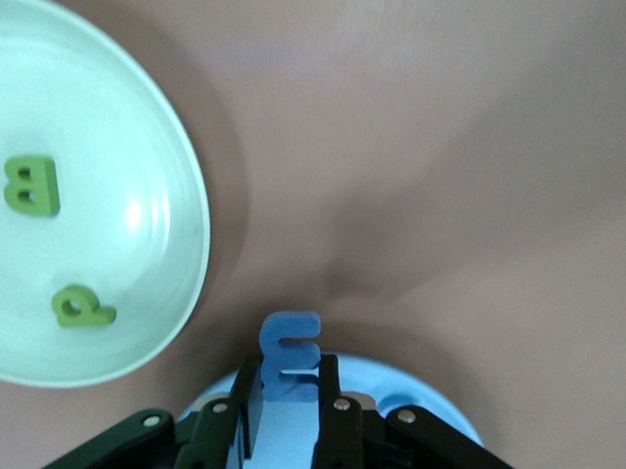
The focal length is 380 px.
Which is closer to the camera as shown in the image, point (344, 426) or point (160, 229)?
point (344, 426)

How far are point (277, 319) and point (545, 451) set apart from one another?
0.21 metres

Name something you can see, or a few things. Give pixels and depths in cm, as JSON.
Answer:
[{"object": "blue letter", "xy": [290, 353], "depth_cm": 14.8}]

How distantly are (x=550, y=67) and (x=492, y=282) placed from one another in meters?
0.11

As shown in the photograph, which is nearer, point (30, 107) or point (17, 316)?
point (30, 107)

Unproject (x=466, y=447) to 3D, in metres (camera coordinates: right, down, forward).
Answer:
(0.038, 0.054, 0.095)

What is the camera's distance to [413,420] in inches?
4.15

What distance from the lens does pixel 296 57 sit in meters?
0.18

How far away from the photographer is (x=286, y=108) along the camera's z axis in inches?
7.48

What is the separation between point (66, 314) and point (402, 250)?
0.19m

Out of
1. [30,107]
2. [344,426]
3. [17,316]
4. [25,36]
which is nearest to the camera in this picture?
[344,426]

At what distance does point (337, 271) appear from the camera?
21.2 centimetres

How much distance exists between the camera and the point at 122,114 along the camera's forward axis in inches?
7.23

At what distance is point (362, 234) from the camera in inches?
8.11

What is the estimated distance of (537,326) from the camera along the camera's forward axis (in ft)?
0.70

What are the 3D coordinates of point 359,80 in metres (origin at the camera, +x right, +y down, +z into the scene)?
(0.022, -0.076, 0.184)

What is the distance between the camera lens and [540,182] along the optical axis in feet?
0.63

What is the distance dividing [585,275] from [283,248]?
0.545 ft
